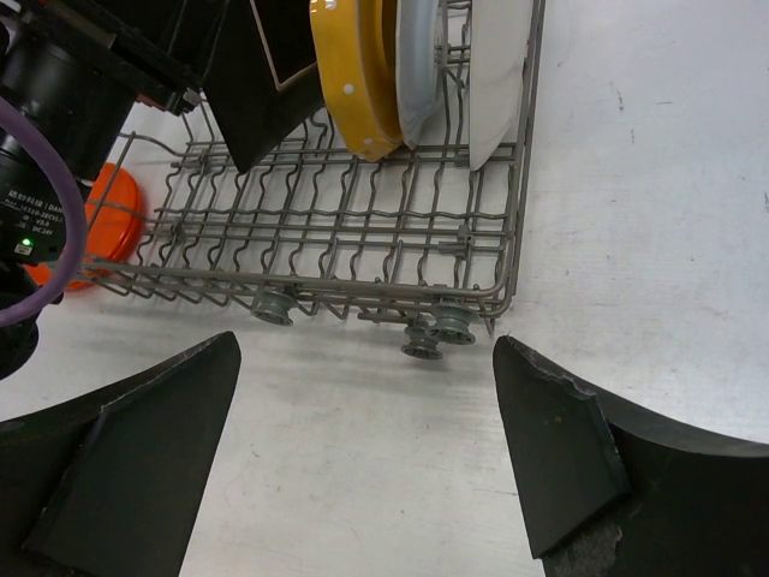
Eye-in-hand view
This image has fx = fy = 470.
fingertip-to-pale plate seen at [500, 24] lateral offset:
0.07 m right
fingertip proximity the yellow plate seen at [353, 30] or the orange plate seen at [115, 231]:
the yellow plate
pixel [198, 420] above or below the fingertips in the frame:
below
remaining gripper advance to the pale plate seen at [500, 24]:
0.21 m
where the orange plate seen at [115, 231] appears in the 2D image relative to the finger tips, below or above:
above
